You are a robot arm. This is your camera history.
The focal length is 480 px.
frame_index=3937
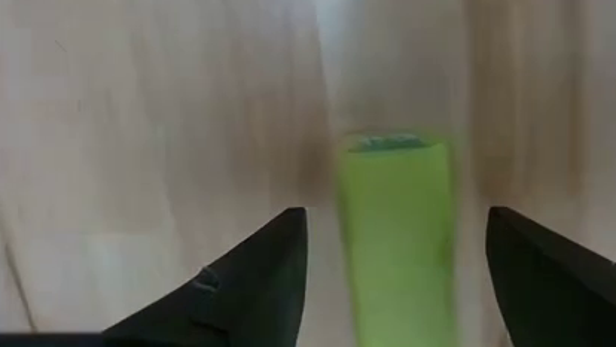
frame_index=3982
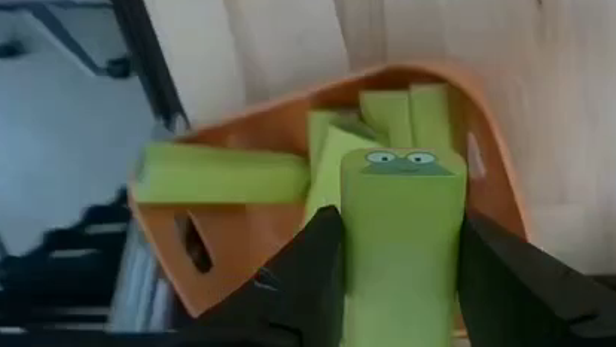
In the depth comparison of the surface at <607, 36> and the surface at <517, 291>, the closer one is the surface at <517, 291>.
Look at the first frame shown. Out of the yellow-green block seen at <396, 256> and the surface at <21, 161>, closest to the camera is the yellow-green block seen at <396, 256>.
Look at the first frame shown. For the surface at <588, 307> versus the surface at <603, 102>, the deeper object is the surface at <603, 102>.
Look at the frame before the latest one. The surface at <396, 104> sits 110mm from the camera.
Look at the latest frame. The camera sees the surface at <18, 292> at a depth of 395mm.
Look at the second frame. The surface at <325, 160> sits 198mm from the camera.
